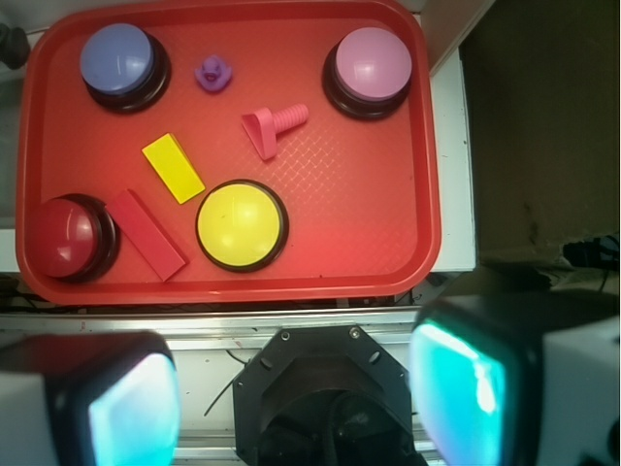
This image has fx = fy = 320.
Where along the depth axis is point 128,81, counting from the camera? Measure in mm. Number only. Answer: 277
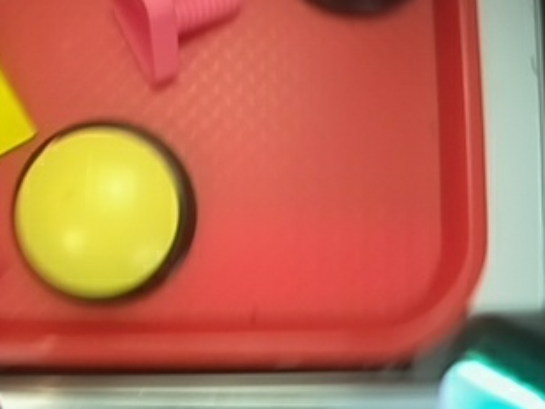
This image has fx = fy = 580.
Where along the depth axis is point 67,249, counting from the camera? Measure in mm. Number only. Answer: 236
